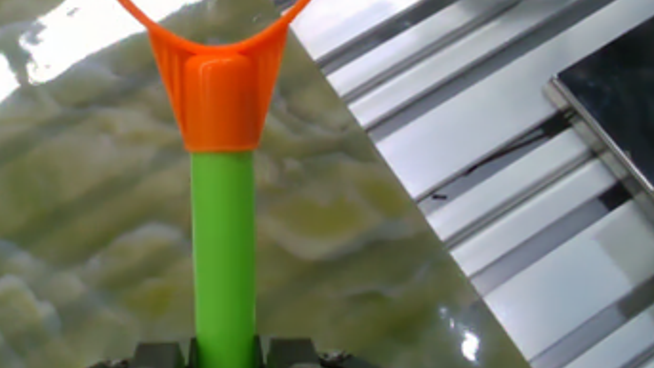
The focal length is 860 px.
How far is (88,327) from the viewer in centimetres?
35.3

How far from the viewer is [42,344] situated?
0.349 m

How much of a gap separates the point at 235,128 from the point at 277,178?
0.232 meters

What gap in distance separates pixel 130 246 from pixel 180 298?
31 mm

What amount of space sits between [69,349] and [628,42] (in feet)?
0.930

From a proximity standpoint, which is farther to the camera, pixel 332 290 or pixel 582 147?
pixel 582 147

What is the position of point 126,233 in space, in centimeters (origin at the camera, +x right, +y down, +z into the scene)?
(-8.6, 2.2, 36.6)

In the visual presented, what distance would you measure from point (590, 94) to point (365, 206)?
115mm

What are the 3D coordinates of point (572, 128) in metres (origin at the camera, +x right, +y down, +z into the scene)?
(0.111, -0.026, 0.404)

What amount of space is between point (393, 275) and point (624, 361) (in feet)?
0.320

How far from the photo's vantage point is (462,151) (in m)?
0.395

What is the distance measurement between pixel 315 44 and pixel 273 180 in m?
0.072

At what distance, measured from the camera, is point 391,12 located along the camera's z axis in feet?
1.362

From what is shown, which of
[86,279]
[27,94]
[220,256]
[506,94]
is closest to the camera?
[220,256]

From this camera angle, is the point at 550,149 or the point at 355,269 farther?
the point at 550,149

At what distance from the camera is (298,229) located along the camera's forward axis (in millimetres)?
374

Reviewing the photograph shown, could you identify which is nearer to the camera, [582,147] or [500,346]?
[500,346]

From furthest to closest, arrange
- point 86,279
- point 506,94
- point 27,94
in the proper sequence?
point 506,94 → point 27,94 → point 86,279

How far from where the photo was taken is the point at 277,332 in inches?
14.17

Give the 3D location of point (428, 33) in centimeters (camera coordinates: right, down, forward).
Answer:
(4.8, -7.2, 41.3)

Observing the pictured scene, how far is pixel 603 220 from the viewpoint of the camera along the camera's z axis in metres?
0.391

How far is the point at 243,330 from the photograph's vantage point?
156 mm

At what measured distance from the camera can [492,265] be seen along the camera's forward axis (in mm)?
380
